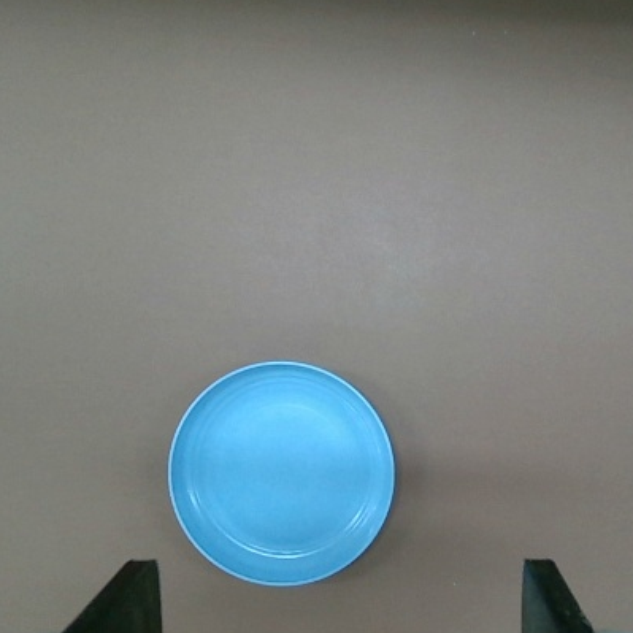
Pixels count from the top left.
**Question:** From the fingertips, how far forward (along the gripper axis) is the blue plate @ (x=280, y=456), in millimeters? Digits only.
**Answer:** 387

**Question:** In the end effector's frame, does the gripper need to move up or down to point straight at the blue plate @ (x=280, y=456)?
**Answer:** down

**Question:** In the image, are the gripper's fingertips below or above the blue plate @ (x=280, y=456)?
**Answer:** below

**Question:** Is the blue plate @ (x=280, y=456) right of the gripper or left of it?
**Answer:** left

